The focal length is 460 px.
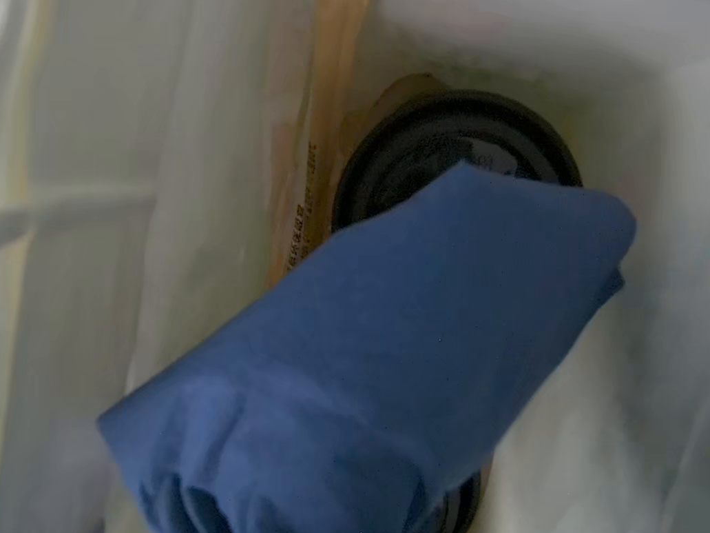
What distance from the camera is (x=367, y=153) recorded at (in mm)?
165

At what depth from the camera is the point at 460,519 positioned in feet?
0.613

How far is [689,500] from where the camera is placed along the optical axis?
0.099 m

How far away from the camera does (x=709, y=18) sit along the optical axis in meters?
0.095

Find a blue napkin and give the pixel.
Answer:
[345, 356]

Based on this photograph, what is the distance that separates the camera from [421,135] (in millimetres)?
163

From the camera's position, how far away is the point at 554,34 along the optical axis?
12.1 centimetres

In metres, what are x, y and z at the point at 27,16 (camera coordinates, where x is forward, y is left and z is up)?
(0.042, 0.030, 0.022)

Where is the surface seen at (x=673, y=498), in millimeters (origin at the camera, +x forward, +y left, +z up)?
(102, -66, -46)

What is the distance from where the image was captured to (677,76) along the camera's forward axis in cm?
11.8

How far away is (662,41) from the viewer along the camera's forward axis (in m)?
0.108
